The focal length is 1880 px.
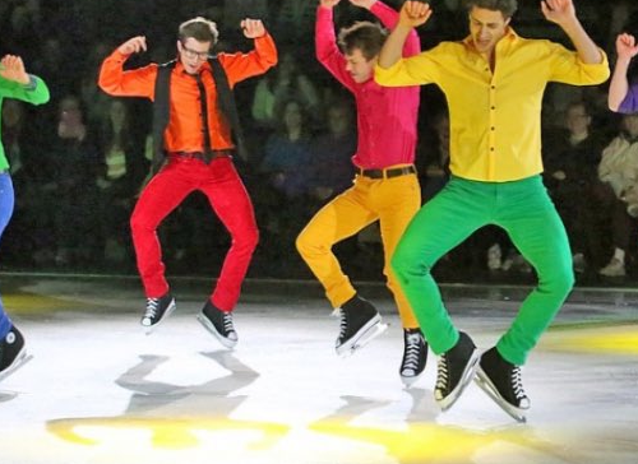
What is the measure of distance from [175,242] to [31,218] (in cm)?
149

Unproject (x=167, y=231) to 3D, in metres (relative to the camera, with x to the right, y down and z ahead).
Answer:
(-1.30, -0.01, 16.22)

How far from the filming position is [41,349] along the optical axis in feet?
35.5

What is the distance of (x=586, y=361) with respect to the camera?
10.2m

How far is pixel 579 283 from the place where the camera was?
14.9m

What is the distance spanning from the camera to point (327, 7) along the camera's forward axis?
9.73 m

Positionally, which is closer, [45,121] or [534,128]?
[534,128]

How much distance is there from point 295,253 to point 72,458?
29.1 feet

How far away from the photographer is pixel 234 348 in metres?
10.9

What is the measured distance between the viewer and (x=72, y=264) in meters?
16.6

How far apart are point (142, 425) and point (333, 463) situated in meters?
1.25

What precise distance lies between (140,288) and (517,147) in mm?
7073

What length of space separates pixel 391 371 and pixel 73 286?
18.5ft

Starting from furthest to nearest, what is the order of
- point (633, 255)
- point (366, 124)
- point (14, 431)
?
point (633, 255)
point (366, 124)
point (14, 431)

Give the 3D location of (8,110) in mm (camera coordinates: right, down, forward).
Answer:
(-2779, -1090, 16834)

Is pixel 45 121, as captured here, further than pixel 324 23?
Yes

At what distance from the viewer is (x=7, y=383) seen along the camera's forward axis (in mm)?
9456

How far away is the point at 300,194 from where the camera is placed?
52.1 feet

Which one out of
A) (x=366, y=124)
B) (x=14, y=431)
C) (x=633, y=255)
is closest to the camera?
(x=14, y=431)

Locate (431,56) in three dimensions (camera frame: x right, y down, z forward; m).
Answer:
(0.49, -0.76, 8.14)

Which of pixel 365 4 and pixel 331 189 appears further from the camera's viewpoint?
pixel 331 189

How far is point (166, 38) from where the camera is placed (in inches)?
695

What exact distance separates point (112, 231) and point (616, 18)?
15.6 feet
